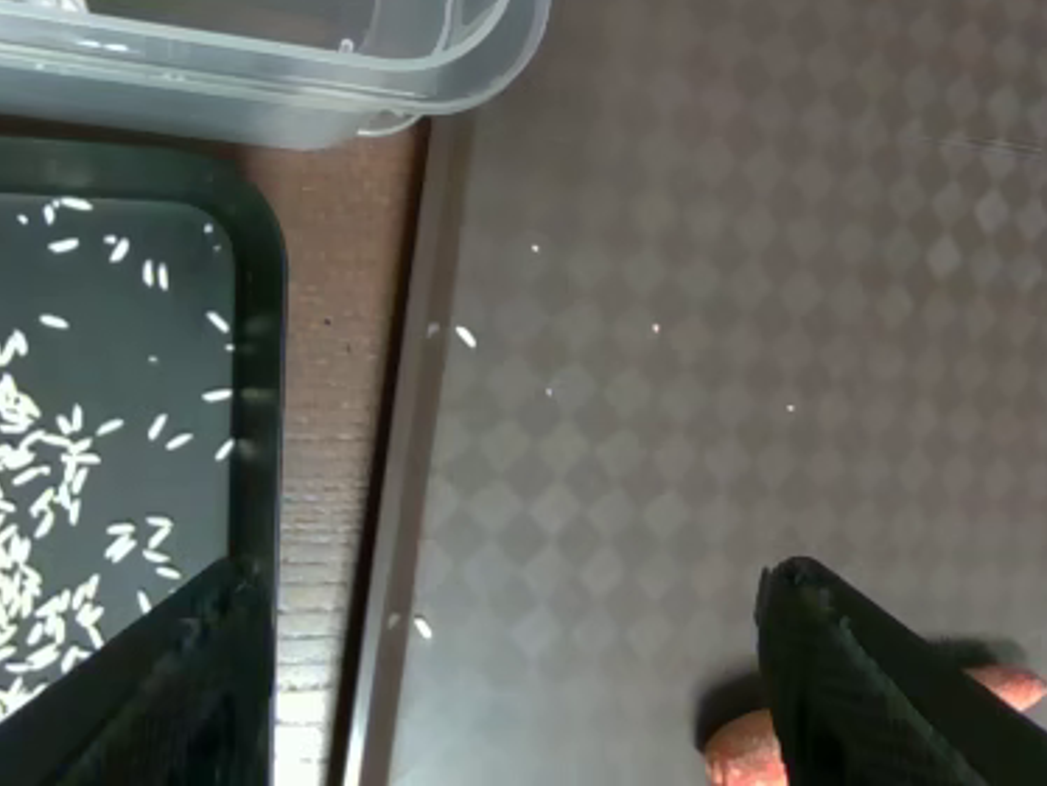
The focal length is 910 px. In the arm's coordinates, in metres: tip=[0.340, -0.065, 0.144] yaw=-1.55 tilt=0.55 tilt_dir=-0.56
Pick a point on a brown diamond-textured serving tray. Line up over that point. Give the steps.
Brown diamond-textured serving tray: pixel (872, 199)
Where the gripper would land: (322, 407)
Error right in the image ≈ 0.170 m
Error up in the image ≈ 0.060 m
Image right, in the arm's axes = (cos(yaw), sin(yaw)) = (cos(-1.55), sin(-1.55)) = (0.021, -1.000)
Image up, in the arm's axes = (-sin(yaw), cos(yaw)) = (1.000, 0.021)
Move = error right · image right + error up · image up = 0.170 · (0.021, -1.000) + 0.060 · (1.000, 0.021) = (0.064, -0.169) m
Target = tip + move = (0.340, -0.065) + (0.064, -0.169) = (0.404, -0.234) m
Distance to move = √(0.064² + (-0.169)²) = 0.181 m
Already lined up (within 0.02 m)? 0.181 ≥ 0.02, so no
